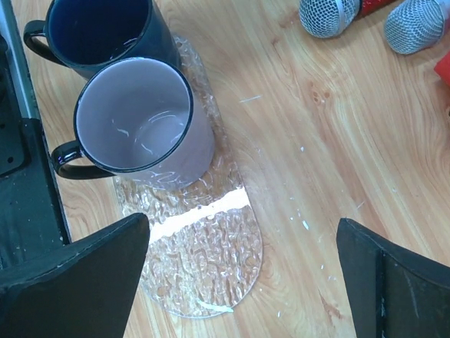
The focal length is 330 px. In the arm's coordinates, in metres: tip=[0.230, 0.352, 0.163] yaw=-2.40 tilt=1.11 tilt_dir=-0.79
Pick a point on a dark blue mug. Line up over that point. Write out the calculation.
Dark blue mug: pixel (98, 32)
Where the gripper would land: (264, 241)
Gap right in the picture ≈ -0.145 m
Gap up in the picture ≈ 0.187 m
Picture right, in the arm's axes = (cos(yaw), sin(yaw)) = (cos(-2.40), sin(-2.40)) = (-0.737, -0.675)
Picture up, in the arm's axes = (-sin(yaw), cos(yaw)) = (0.675, -0.737)
Move = gap right * picture right + gap up * picture up = -0.145 * (-0.737, -0.675) + 0.187 * (0.675, -0.737) = (0.233, -0.040) m
Target = tip + move = (0.230, 0.352) + (0.233, -0.040) = (0.463, 0.312) m
Length of the move = sqrt(0.233^2 + (-0.040)^2) = 0.236 m
Already lined up (within 0.02 m)? 0.236 >= 0.02, so no
